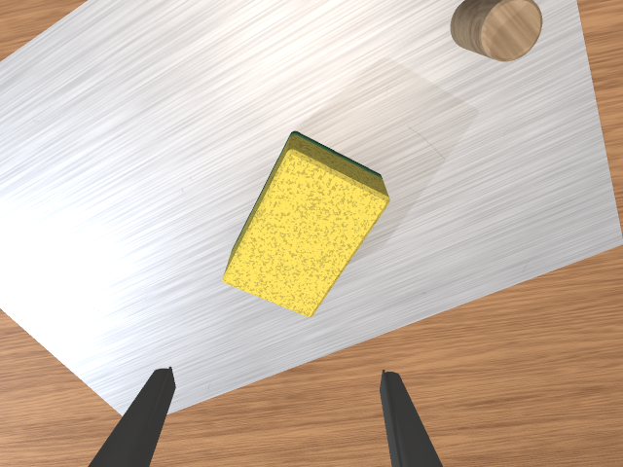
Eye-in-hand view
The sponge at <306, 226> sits 21.4 centimeters from the camera.
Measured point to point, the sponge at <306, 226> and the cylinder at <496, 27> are 11.7 centimeters apart.
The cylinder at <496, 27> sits 15.8 centimeters from the camera.
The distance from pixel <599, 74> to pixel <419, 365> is 21.1 centimeters.
